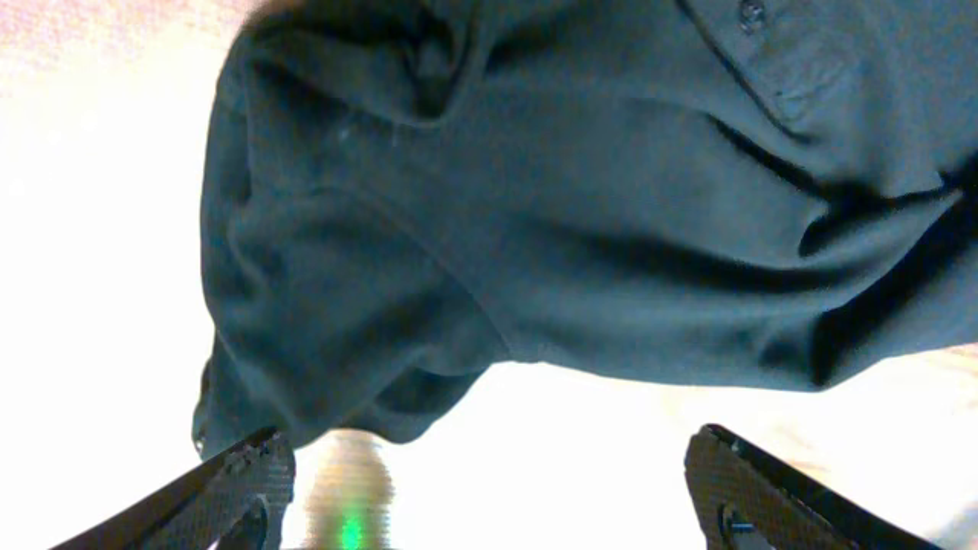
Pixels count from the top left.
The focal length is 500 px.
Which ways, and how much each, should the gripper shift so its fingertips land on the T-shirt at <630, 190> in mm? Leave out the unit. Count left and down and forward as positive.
(-59, -12, +133)
